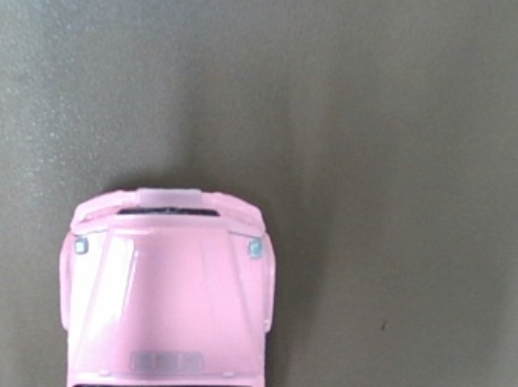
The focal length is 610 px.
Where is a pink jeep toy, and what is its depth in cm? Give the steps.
Location: (167, 269)
Edge pixels: (63, 322), (270, 320)
Size in the image = √((270 - 63)² + (322 - 320)²) = 207 px
Actual size ≈ 4.7 cm
Depth = focal length × actual size / size in the image = 610 × 4.7 / 207 = 13.9 cm
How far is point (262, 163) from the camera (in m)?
0.16
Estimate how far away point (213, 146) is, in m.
0.16
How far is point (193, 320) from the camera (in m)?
0.13
